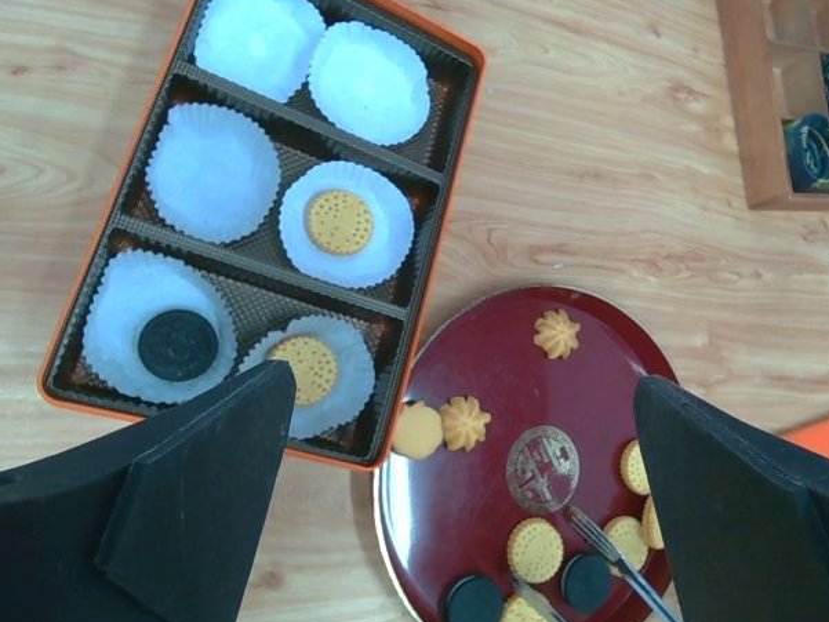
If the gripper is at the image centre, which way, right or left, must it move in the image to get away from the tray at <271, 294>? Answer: right
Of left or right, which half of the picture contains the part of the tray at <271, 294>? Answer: left
